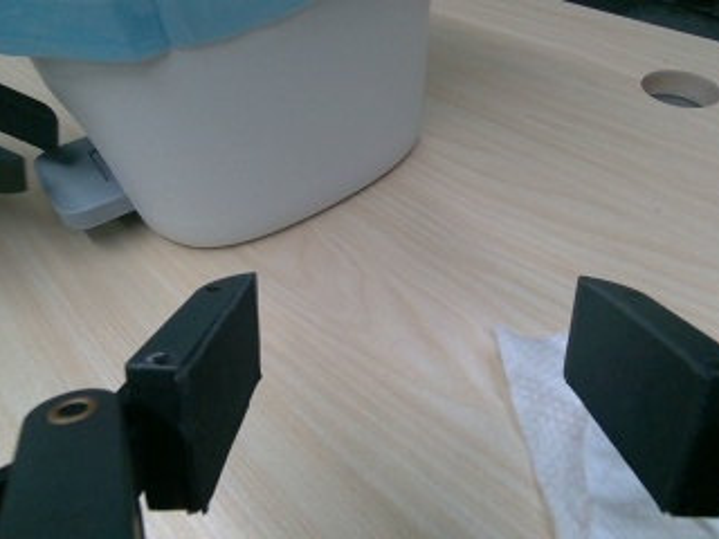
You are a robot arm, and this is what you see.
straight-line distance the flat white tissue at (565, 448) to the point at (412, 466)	56 millimeters
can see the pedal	Y
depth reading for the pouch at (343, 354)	Not in this picture
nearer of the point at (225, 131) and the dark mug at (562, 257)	No dark mug in view
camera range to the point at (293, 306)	225 millimeters
